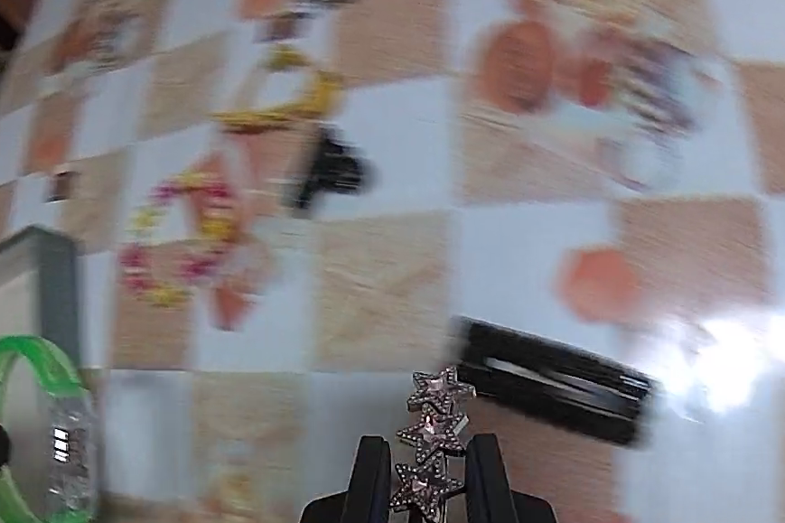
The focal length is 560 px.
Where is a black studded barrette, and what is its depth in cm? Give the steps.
Location: (552, 381)
Edge pixels: (458, 350), (645, 414)
Span in pixels = √((645 − 458)² + (414 − 350)²) = 198 px
True span ≈ 7.5 cm
Distance = focal length × true span / span in pixels = 560 × 7.5 / 198 = 21.2 cm
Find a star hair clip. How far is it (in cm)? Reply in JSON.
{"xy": [430, 449], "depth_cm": 13.2}
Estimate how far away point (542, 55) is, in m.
0.224
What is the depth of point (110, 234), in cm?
27.7
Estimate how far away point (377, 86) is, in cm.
24.4
